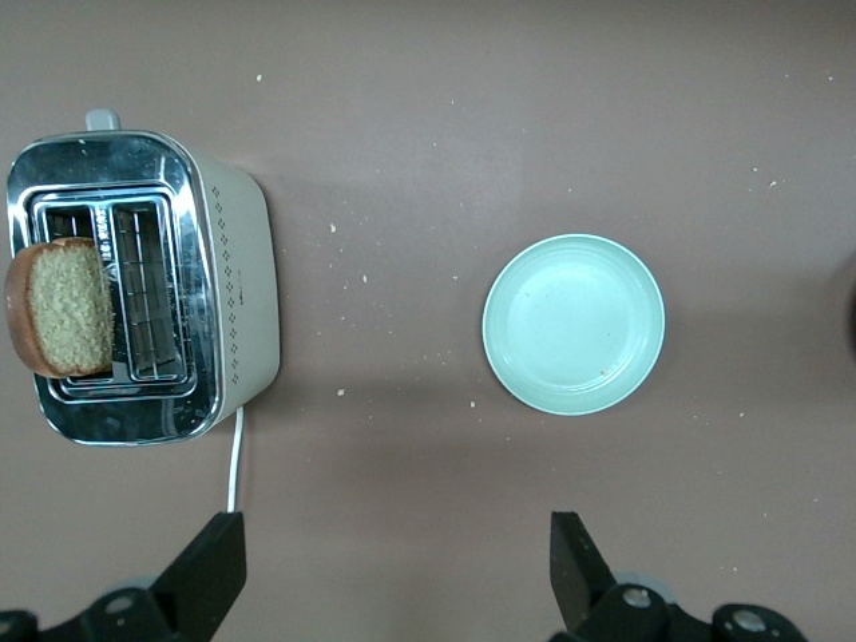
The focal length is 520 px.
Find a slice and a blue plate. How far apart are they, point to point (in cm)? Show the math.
Slice: at (58, 290), depth ≈ 37.8 cm
Blue plate: at (575, 314), depth ≈ 57.2 cm
Difference in the image plane ≈ 43.4 cm
Depth difference = 57.2 - 37.8 = 19.4 cm
Total distance = √(difference in the image plane² + depth difference²) = √(43.4² + 19.4²) = 47.5 cm
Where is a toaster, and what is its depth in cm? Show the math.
Position in the image: (177, 221)
Edge pixels: (127, 130), (166, 442)
Size in pixels = √((166 - 127)² + (442 - 130)²) = 314 px
Real size ≈ 24.1 cm
Distance from the camera = focal length × real size / size in pixels = 520 × 24.1 / 314 = 39.9 cm
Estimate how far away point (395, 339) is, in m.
0.583
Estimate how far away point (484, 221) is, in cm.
56.7
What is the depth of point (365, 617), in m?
0.627
